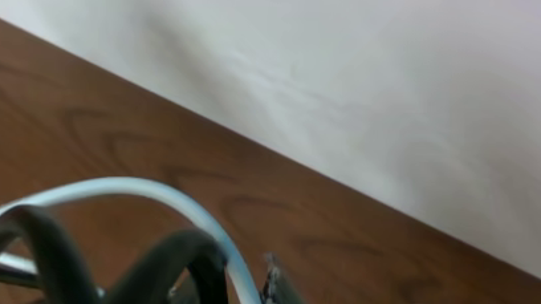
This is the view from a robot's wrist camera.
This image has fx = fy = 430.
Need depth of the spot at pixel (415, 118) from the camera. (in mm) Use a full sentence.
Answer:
The spot at pixel (415, 118) lies at roughly 452 mm from the camera.
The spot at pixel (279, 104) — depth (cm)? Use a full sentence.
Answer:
The z-distance from the camera to the spot at pixel (279, 104) is 54.1 cm.
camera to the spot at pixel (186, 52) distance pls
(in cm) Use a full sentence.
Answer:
In camera coordinates, the spot at pixel (186, 52) has a depth of 55.2 cm.
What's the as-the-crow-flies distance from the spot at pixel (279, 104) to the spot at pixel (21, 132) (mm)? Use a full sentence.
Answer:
In the real scene, the spot at pixel (279, 104) and the spot at pixel (21, 132) are separated by 390 mm, point to point.
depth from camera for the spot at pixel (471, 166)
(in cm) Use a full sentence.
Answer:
Measured from the camera, the spot at pixel (471, 166) is 46.4 cm away.
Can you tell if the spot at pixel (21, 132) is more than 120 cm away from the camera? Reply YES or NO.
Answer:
NO
